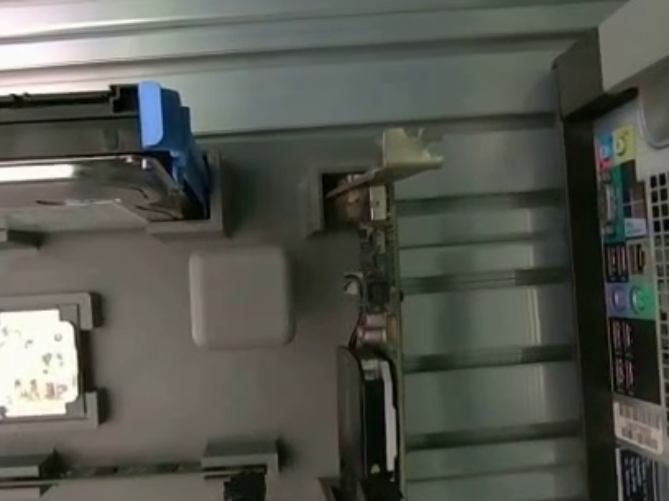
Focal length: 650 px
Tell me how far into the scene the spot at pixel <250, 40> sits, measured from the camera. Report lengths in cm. 32.9 centimeters.
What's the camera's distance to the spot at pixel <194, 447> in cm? 30.8 centimeters.
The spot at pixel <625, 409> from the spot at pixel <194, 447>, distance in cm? 20.5 centimeters.
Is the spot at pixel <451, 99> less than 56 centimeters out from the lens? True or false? True.
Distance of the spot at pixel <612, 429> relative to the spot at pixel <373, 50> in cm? 21.9 centimeters.
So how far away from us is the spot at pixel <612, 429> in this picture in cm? 31.8 centimeters.
